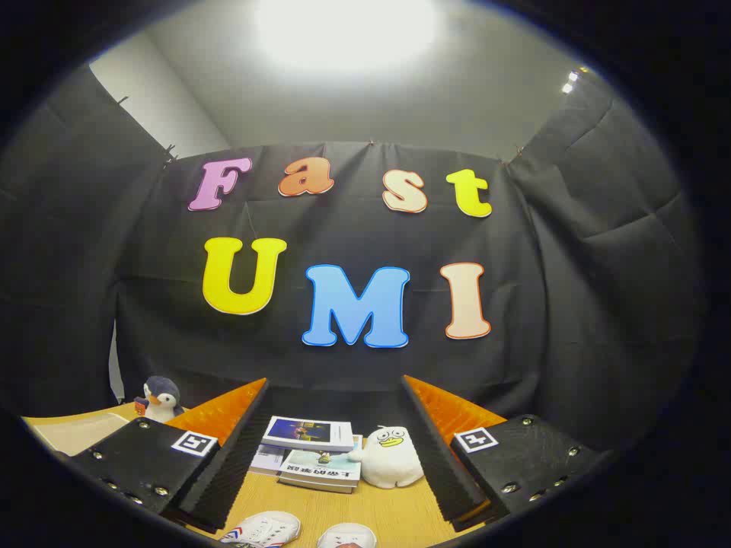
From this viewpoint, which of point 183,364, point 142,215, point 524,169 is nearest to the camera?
point 183,364

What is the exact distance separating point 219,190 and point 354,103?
5.035 ft

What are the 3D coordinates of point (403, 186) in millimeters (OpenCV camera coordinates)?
(173, -436, 1027)

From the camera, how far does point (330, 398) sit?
0.769 m

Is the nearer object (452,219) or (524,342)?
(524,342)

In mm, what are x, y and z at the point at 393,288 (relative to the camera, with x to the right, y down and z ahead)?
(100, 60, 884)

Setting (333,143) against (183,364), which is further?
(333,143)

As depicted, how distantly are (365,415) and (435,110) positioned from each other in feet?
8.150

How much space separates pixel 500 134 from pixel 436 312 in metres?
2.242

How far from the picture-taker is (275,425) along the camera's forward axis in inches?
20.43

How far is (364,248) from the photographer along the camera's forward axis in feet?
3.060

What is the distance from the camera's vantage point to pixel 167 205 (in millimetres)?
903

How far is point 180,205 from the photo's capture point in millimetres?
925

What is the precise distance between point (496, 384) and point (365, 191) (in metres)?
1.020

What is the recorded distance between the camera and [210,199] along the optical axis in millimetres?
932

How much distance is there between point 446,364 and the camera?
0.791 m

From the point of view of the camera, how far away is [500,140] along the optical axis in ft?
6.122

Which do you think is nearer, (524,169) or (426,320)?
(426,320)

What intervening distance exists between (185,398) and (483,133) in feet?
10.022

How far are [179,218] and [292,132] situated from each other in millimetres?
1673

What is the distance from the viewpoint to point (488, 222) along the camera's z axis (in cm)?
98.2

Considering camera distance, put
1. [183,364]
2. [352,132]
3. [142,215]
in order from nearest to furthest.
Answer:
[183,364], [142,215], [352,132]

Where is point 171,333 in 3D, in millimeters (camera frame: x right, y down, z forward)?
(-768, 272, 753)
